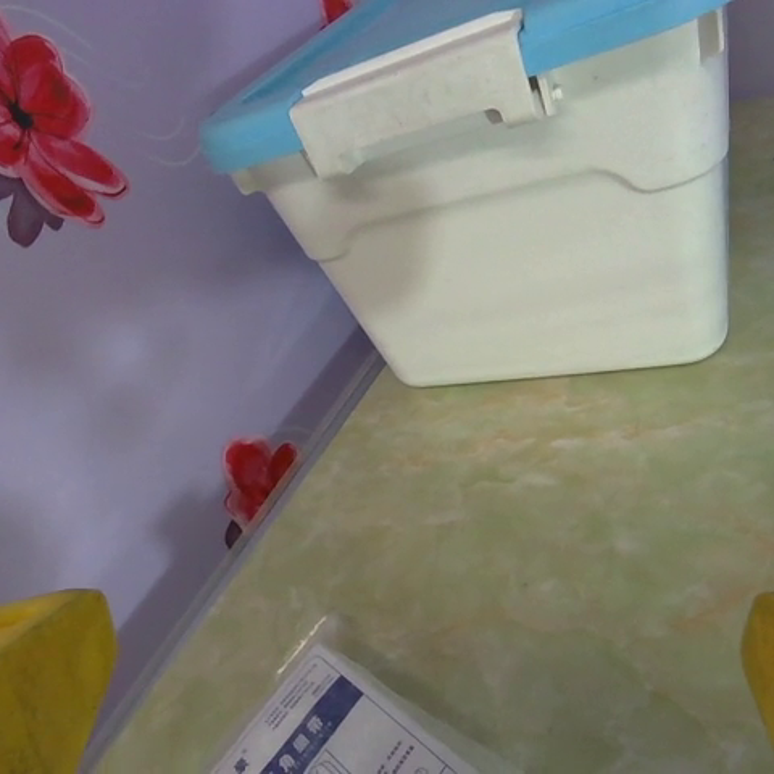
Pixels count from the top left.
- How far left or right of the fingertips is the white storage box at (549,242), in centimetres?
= right by 5.2
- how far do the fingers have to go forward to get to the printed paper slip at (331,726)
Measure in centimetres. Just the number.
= 6.5
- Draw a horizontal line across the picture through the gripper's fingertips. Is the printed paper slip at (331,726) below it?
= yes
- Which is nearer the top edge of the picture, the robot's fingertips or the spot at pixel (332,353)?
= the spot at pixel (332,353)
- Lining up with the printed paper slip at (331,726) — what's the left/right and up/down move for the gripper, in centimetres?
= left by 3.3, down by 13.9
